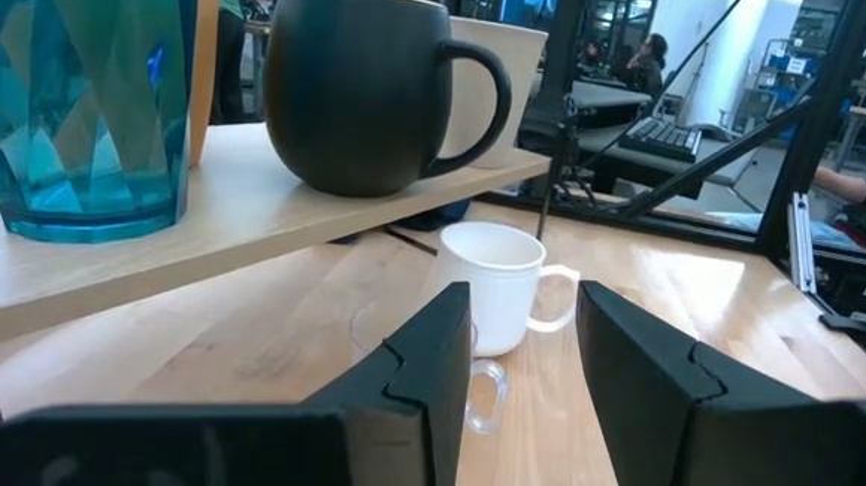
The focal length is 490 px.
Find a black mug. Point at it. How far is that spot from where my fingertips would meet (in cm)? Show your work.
Where the fingertips would meet: at (525, 308), depth ≈ 11.0 cm
Black mug: at (363, 46), depth ≈ 22.4 cm
Forward = object depth − fingertip depth = 22.4 − 11.0 = 11.4 cm
Right of the fingertips ≈ -6.5 cm
Down from the fingertips ≈ -10.1 cm
Total distance = √(forward² + right² + down²) = √(11.4² + (-6.5)² + (-10.1)²) = 16.6 cm
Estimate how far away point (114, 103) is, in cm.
17.3
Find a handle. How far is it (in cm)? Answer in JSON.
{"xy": [456, 51], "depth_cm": 25.3}
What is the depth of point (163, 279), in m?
0.179
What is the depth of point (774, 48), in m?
3.877
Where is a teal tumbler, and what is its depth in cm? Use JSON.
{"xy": [97, 3], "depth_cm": 16.0}
